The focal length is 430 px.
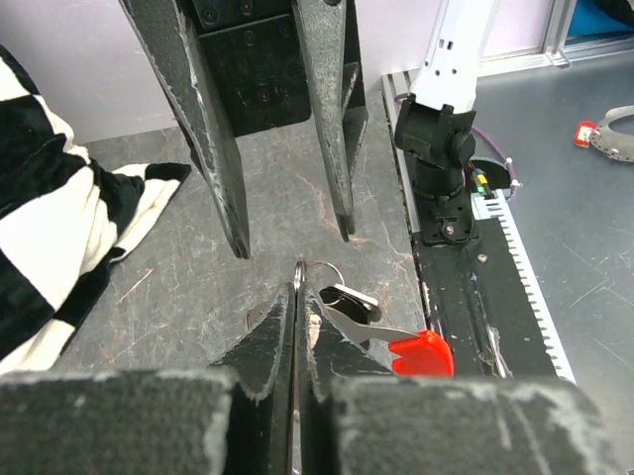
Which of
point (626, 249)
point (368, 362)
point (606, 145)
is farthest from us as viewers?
point (606, 145)

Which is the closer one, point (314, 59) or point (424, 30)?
point (314, 59)

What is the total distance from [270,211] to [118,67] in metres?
0.422

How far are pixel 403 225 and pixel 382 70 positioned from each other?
365 millimetres

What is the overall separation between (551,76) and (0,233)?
0.851 metres

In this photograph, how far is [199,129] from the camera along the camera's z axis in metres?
0.144

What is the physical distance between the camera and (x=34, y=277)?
0.527 metres

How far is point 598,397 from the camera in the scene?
1.362ft

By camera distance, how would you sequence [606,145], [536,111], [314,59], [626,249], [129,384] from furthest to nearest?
1. [536,111]
2. [606,145]
3. [626,249]
4. [314,59]
5. [129,384]

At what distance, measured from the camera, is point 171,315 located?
559 mm

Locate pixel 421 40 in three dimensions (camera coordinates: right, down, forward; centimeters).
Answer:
(18.4, -35.0, 76.2)

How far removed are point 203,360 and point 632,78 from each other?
0.770 metres

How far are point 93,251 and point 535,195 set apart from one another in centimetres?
61.3

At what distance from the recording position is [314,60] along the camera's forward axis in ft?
0.464

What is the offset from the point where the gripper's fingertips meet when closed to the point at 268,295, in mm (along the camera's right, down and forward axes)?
(-55, 56, 405)

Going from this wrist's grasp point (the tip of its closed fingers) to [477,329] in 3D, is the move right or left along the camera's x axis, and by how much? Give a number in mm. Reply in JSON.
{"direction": "right", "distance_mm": 185}

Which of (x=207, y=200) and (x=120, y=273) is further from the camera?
(x=207, y=200)

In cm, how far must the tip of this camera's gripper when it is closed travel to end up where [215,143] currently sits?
5.8

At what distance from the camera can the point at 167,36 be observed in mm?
143

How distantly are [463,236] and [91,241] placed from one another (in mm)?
503

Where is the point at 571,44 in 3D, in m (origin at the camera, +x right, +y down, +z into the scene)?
(0.444, -0.339, 0.760)

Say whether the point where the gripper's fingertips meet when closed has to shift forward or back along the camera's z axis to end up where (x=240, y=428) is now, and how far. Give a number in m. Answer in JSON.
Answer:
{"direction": "back", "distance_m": 0.108}

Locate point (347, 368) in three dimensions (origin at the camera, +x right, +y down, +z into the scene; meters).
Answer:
(0.006, 0.024, 0.079)

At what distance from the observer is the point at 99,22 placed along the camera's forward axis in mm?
708

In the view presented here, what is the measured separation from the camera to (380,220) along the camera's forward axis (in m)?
0.600

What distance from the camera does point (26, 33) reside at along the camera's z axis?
2.345ft

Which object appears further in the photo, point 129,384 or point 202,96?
point 202,96
